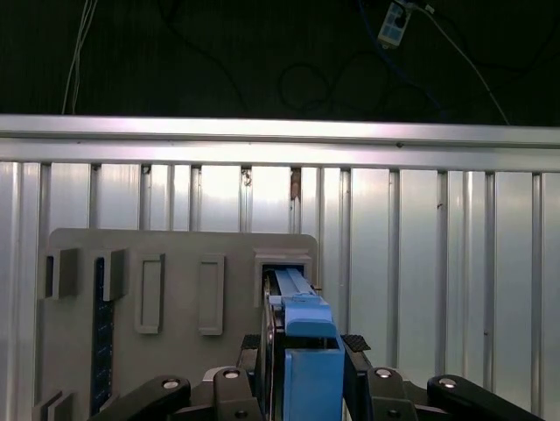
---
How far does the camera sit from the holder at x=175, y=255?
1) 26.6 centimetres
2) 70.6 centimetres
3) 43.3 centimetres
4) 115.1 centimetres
1
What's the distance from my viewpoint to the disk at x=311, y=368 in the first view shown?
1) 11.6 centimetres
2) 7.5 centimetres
1
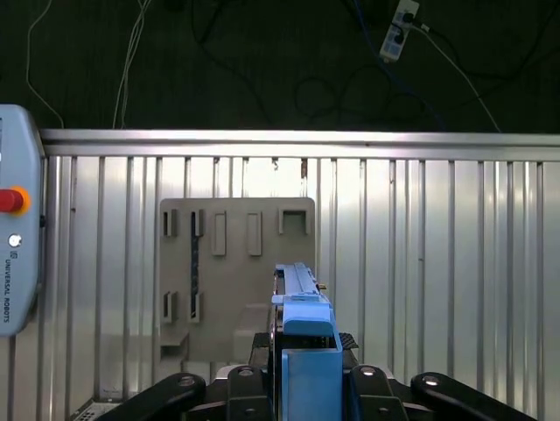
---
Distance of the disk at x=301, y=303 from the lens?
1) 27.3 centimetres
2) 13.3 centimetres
2
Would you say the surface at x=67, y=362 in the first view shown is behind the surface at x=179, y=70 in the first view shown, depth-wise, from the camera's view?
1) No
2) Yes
1
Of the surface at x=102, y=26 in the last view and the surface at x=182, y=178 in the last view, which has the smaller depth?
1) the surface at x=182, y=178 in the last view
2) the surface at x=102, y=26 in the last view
1
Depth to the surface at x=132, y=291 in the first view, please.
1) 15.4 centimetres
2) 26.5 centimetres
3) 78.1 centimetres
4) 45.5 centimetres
2
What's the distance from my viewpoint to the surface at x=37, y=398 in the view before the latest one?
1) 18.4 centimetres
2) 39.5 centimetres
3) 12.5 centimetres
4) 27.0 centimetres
4
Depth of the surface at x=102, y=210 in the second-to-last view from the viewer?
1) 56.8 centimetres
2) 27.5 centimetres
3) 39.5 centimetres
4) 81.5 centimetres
2
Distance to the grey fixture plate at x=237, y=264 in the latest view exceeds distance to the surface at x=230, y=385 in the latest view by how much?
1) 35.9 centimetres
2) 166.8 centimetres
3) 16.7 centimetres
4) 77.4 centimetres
1
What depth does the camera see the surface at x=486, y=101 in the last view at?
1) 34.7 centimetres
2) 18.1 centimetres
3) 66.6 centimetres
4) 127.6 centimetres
4
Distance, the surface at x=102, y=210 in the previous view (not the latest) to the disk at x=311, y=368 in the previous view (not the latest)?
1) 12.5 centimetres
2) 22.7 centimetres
2
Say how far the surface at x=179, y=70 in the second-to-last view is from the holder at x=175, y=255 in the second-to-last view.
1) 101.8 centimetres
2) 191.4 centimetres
1
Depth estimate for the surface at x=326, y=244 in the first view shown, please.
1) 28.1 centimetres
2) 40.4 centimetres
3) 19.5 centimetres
1
